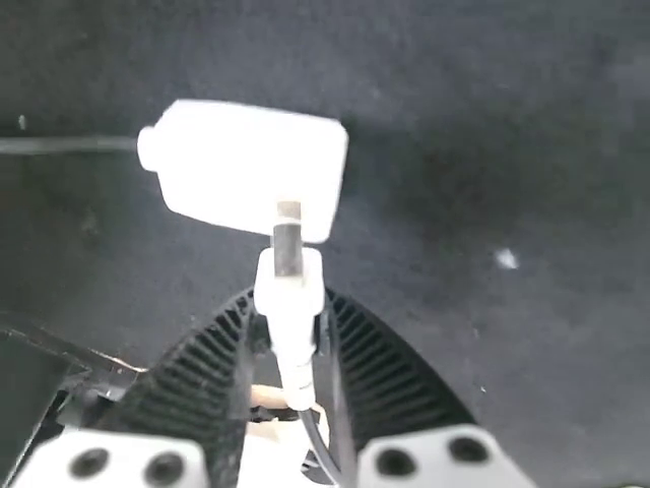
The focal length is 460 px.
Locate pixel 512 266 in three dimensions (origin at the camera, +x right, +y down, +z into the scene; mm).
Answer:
(63, 9, 150)

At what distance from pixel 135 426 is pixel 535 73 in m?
0.110

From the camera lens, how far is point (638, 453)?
0.237m

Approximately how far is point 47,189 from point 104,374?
0.479 ft

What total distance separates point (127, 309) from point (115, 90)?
115mm

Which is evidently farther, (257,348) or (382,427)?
(257,348)

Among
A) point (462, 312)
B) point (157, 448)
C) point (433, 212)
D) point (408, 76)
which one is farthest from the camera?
point (462, 312)

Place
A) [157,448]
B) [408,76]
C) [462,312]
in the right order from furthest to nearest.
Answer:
[462,312] > [408,76] > [157,448]

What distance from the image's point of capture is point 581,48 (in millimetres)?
99

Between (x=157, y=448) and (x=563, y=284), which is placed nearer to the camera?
(x=157, y=448)

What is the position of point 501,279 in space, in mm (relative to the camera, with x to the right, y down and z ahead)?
(61, 14, 156)

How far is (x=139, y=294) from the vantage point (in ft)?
0.653

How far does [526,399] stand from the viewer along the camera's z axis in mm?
214

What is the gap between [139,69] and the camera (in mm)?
120

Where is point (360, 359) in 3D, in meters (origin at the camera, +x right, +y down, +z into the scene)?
(0.009, 0.026, 0.101)

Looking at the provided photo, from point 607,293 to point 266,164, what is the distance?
11.9cm

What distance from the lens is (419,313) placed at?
178 mm

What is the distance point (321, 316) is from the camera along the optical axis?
122 mm

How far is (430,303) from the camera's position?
172 millimetres

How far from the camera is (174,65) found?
11.8 centimetres

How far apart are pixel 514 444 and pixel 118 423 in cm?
23.3

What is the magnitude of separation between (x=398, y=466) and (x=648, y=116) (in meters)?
0.097

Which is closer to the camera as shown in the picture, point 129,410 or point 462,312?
point 129,410
